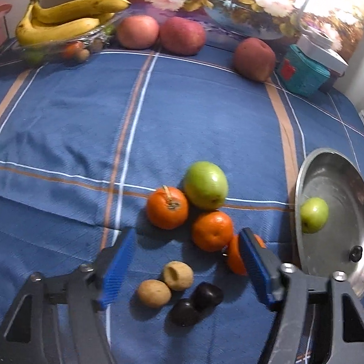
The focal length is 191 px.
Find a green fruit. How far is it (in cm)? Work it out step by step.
Location: (205, 184)
Endpoints: (184, 175), (226, 196)
Apparent size = √((226 − 184)² + (196 − 175)²) = 47 px
Physical size ≈ 4.0 cm
Depth = focal length × physical size / apparent size = 191 × 4.0 / 47 = 16.3 cm
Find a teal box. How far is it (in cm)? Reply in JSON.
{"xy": [306, 74], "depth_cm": 25.9}
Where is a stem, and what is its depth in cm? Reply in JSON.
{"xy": [167, 193], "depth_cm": 15.2}
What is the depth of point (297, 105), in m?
0.284
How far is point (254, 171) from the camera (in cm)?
20.8
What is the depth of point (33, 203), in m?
0.145
